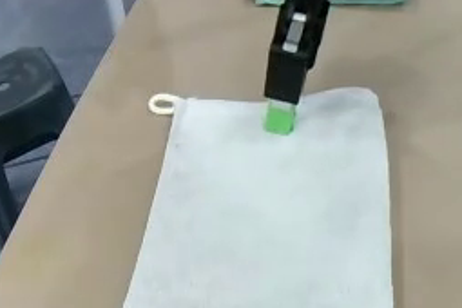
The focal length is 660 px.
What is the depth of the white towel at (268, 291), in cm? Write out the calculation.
True span ≈ 17.8 cm
Edges: (130, 286), (392, 297)
Span in the image = √((392 - 130)² + (297 - 286)²) = 262 px
Distance = focal length · true span / span in the image = 660 · 17.8 / 262 = 44.8 cm
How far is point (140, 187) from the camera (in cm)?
50.7
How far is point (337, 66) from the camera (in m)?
0.600
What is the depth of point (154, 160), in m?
0.527
